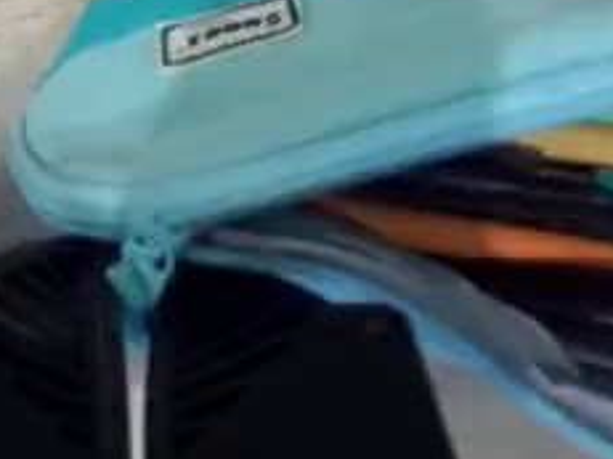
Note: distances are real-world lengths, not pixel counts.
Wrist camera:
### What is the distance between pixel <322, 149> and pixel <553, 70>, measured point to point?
47 millimetres

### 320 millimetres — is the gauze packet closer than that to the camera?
no gauze packet visible

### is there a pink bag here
no

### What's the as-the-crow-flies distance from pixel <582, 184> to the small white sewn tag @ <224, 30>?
92 millimetres

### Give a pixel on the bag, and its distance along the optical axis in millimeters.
<404, 51>, 204 millimetres

